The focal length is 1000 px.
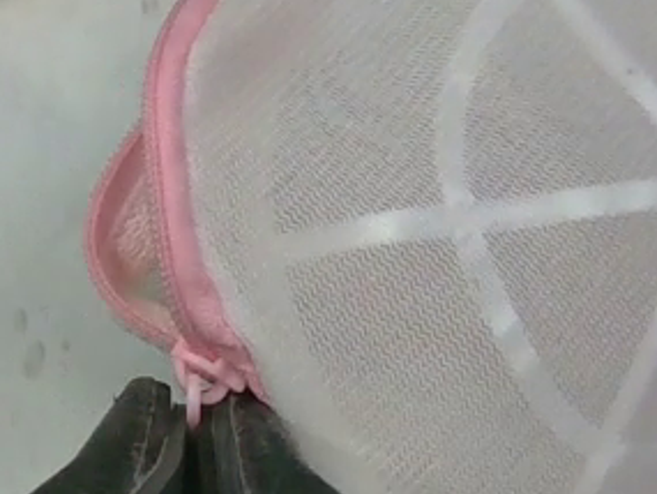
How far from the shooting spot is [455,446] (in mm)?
146

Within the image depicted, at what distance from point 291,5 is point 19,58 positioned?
0.252m

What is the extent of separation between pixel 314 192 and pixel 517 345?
0.123 ft

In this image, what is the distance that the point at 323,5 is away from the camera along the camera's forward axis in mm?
162

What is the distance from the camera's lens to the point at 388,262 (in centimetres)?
14.9

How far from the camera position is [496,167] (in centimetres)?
15.7

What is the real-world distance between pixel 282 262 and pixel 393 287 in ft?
0.055

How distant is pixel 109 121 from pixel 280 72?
0.219 meters

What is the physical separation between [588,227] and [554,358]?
0.84 inches

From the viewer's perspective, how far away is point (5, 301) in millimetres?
338

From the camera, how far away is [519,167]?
0.518 ft

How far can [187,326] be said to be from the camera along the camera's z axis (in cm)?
13.6

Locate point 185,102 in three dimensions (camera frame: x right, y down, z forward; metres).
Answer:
(-0.022, -0.022, 0.153)

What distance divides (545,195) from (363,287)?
33mm

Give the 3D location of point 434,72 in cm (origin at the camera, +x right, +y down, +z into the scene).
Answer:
(1.6, -2.7, 15.9)

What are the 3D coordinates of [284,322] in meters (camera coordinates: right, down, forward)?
(-0.007, 0.011, 0.142)

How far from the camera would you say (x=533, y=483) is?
151 millimetres

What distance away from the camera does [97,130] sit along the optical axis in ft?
1.184
